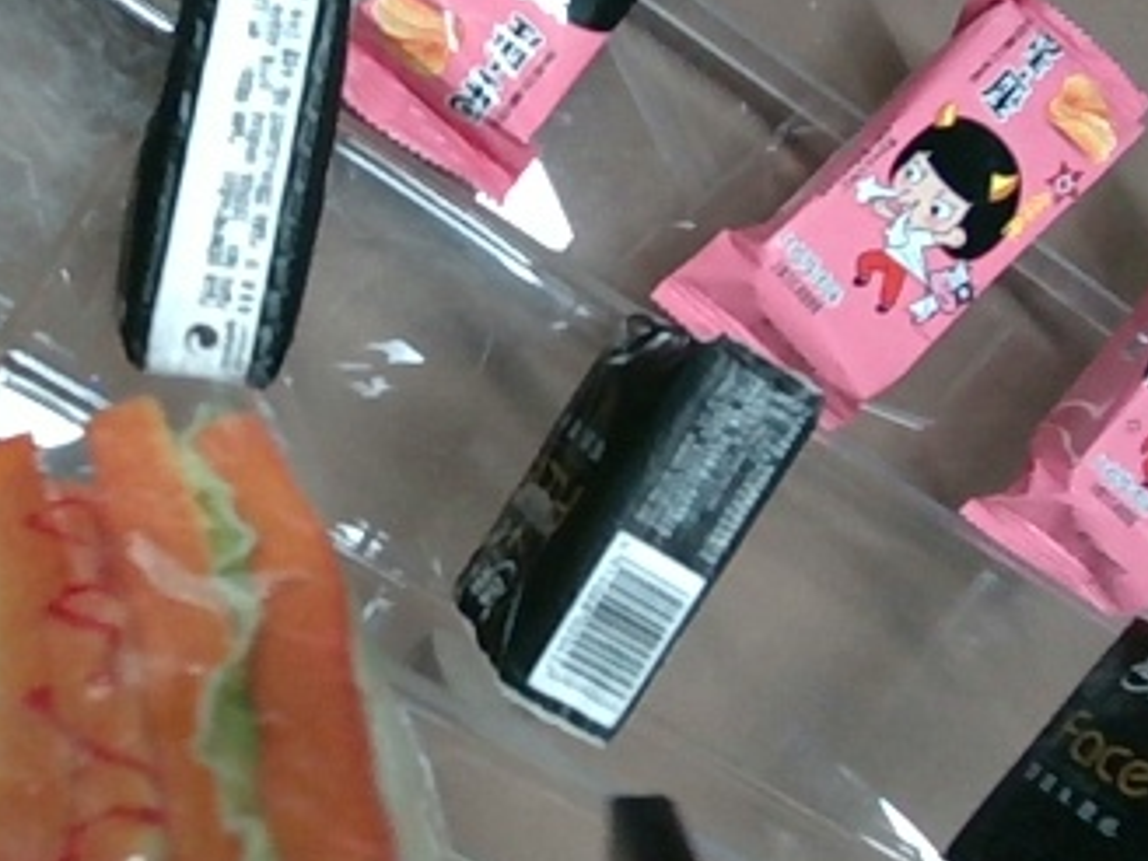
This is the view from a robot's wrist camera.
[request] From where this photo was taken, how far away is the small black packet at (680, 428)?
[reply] 237 millimeters
